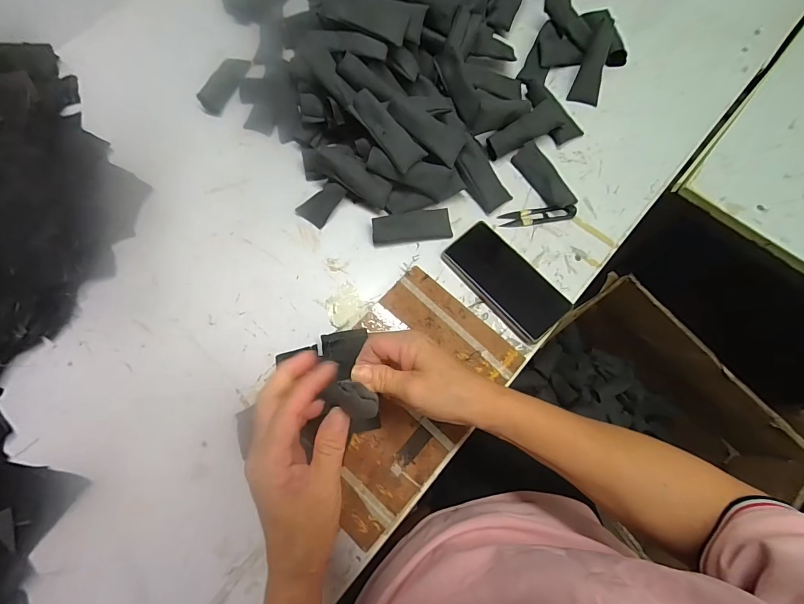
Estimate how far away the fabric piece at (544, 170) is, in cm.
52.4
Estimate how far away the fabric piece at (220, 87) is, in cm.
58.4
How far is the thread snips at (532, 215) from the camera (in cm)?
51.5
